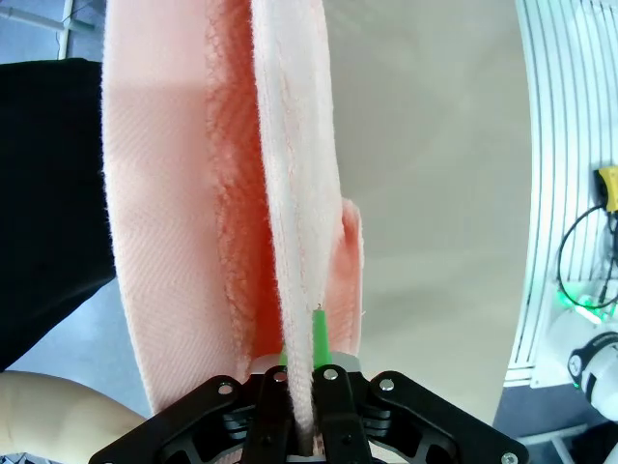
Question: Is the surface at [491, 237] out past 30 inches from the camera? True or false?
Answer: False.

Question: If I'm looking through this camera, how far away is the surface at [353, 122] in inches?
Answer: 17.2 inches.

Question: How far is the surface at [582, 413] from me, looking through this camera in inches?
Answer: 55.3 inches.

